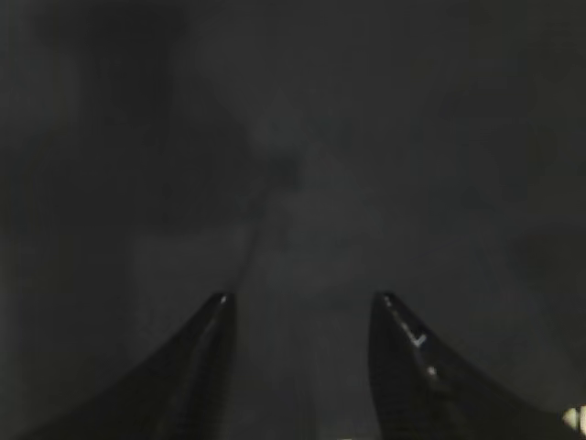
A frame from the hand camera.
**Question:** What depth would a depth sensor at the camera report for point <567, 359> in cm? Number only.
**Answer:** 27

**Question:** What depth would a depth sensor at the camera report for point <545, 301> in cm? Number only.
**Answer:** 27

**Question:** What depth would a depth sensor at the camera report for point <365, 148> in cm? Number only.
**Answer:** 27

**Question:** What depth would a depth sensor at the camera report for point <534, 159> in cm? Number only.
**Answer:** 27

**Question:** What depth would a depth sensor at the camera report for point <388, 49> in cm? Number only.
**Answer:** 26

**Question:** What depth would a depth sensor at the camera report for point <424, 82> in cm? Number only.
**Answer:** 27

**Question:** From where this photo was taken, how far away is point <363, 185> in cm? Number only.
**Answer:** 27

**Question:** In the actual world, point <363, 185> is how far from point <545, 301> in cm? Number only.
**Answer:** 13

